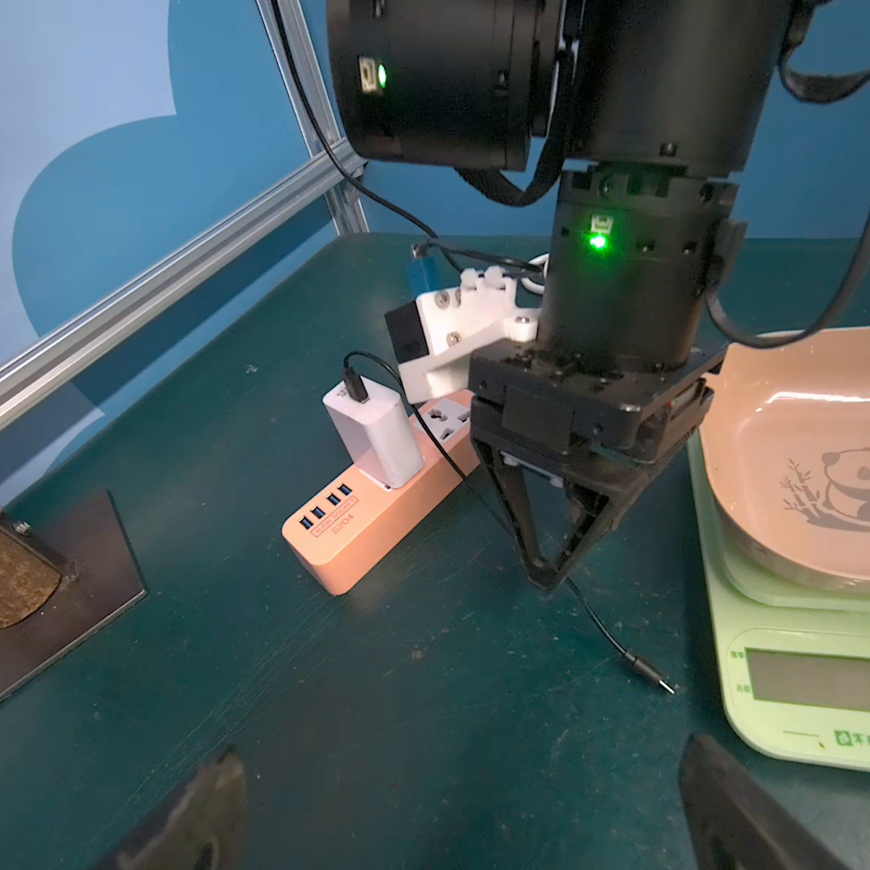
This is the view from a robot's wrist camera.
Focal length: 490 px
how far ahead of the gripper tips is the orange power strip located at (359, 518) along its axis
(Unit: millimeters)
180 millimeters
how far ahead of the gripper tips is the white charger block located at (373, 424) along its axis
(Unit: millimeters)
187 millimeters
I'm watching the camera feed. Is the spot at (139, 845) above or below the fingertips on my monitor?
below
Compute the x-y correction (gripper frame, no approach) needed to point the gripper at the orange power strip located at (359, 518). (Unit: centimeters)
left by 5.8 centimeters, down by 6.3 centimeters
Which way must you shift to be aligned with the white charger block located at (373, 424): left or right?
left
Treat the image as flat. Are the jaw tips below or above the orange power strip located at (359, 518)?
below
